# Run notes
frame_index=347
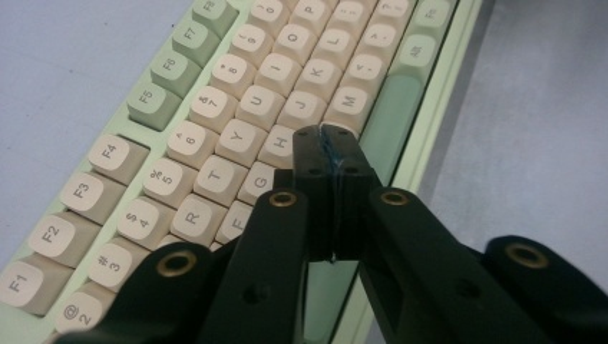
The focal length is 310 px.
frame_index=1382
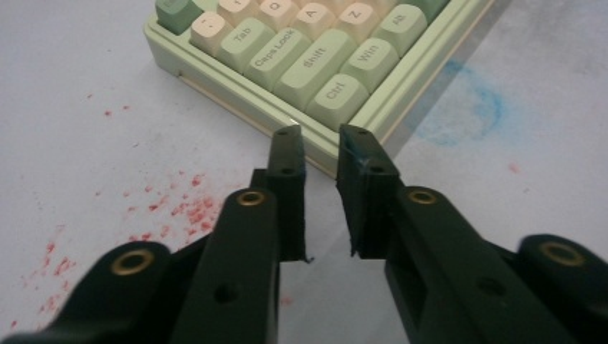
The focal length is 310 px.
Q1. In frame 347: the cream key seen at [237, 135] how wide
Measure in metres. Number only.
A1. 0.016

